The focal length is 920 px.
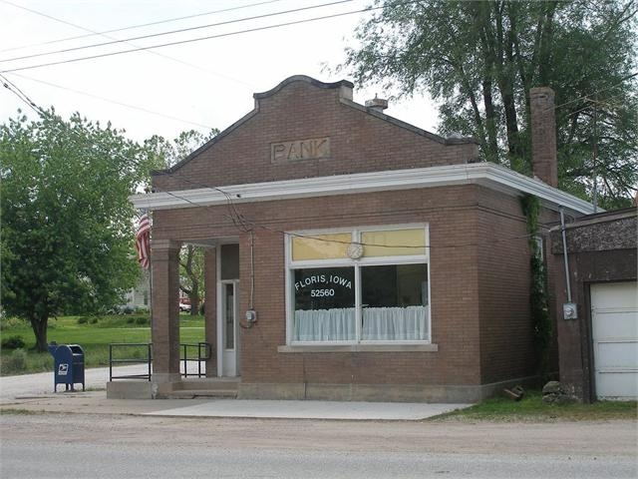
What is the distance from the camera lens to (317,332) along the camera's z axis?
1923cm

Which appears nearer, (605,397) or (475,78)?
(605,397)

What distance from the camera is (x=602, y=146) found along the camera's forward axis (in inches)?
1252

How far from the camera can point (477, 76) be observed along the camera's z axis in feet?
103

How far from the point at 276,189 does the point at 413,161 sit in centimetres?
298

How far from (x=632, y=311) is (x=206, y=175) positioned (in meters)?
9.55

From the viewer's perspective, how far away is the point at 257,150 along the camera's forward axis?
2009 centimetres

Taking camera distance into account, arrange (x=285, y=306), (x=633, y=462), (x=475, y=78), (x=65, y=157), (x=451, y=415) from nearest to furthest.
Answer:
(x=633, y=462) → (x=451, y=415) → (x=285, y=306) → (x=475, y=78) → (x=65, y=157)

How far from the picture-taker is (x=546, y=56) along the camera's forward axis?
3141cm

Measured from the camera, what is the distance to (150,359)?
21.4m

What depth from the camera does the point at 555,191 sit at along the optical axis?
2120 cm

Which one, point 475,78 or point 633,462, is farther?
point 475,78

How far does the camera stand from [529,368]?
20.2 m

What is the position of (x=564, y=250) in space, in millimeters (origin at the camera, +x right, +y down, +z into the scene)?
(4474, 209, 16672)

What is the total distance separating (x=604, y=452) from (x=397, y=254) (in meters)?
7.98

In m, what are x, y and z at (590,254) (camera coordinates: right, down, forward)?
(4.89, 0.28, 16.47)

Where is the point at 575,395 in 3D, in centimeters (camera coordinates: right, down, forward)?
(457, 278, 1630)

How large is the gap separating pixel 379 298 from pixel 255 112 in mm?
4994

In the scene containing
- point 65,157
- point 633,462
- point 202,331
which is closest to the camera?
point 633,462

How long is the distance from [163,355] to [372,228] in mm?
5760

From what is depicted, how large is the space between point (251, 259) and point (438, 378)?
4808 millimetres

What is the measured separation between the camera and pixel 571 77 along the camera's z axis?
102ft

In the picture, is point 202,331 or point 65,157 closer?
point 65,157
